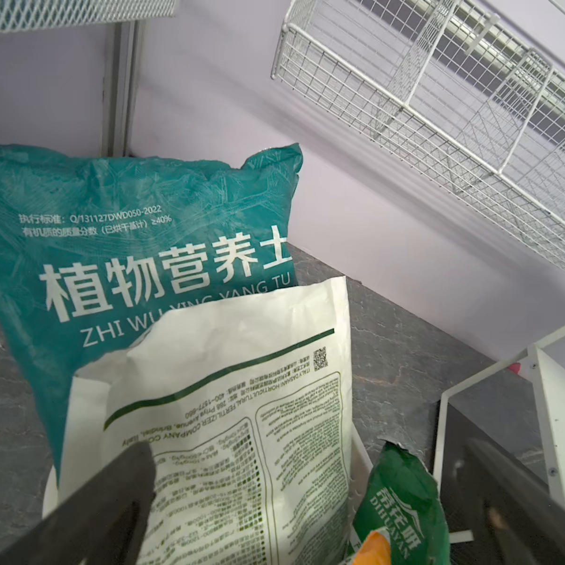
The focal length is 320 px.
Query: If the gripper moves 6 in in the direction it points, is it still short of the bag @ <93, 244>, or not? Yes or no?
Result: no
Query: In gripper terms, how much left/right and up/down until the tool tip points at the bag @ <93, 244>? A rough figure will do.
Result: 5 in to the left, then 1 in up
